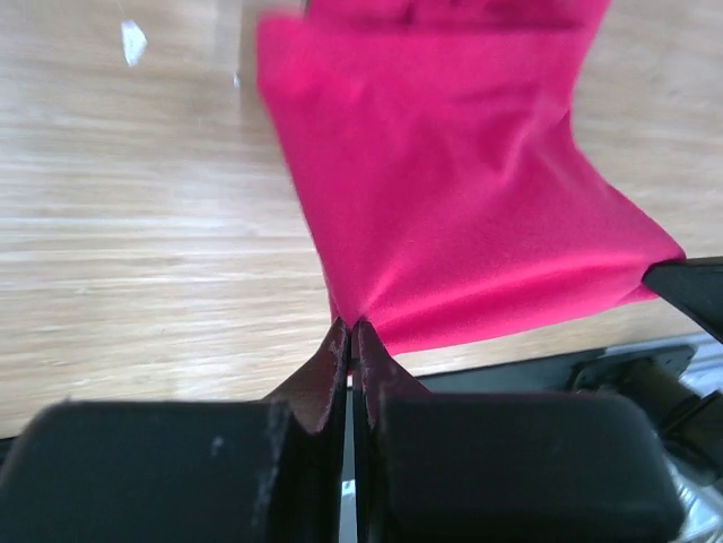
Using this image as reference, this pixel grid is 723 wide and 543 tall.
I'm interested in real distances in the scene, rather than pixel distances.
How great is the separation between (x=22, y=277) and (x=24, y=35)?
0.11 metres

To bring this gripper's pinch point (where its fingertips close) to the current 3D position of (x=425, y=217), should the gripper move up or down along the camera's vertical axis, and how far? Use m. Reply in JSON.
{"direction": "up", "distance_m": 0.043}

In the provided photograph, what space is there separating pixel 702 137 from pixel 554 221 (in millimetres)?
262

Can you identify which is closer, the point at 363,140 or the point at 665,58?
the point at 363,140

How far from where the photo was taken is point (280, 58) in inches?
8.34

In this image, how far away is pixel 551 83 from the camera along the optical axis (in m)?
0.27

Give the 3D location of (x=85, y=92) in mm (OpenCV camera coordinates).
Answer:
(-124, -81, 196)

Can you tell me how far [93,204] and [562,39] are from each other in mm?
273

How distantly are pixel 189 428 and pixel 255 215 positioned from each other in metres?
0.23

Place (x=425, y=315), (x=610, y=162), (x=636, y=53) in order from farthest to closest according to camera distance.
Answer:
(x=610, y=162)
(x=636, y=53)
(x=425, y=315)

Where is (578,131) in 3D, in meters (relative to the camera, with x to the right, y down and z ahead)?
(0.155, -0.102, 0.315)

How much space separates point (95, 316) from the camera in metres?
0.25

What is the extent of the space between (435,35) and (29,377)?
0.956 ft

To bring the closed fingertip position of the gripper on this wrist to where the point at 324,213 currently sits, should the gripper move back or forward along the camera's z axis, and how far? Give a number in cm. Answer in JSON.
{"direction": "forward", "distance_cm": 3.9}

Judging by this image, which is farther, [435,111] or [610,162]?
[610,162]

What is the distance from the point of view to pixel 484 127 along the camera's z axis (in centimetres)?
24.1

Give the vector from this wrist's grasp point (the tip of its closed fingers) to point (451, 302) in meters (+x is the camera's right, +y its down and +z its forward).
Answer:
(0.039, -0.007, 0.028)

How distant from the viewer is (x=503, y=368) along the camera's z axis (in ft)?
1.35

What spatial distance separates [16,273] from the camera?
220 millimetres

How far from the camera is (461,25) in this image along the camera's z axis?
9.30 inches

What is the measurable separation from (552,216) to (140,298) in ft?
0.74

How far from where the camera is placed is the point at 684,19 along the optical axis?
304 mm

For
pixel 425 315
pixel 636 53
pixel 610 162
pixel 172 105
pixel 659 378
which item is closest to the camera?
pixel 425 315

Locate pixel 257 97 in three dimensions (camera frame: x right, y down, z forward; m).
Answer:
(-0.054, -0.089, 0.225)

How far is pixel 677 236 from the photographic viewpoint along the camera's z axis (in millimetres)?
423

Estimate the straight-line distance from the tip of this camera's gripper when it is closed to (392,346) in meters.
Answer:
0.02

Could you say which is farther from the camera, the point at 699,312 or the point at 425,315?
the point at 699,312
